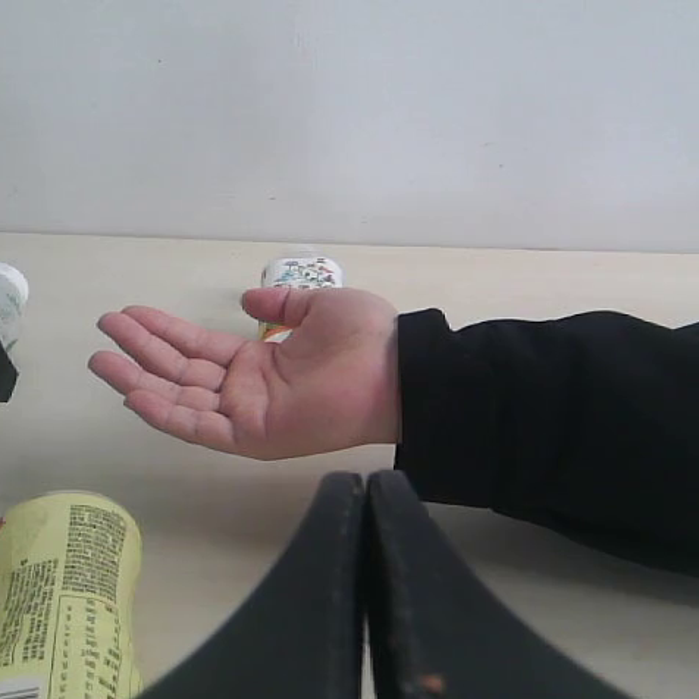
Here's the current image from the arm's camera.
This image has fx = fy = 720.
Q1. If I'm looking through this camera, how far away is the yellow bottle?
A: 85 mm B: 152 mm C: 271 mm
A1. C

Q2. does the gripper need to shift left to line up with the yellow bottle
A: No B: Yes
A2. B

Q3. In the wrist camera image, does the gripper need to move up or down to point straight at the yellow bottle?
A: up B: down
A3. B

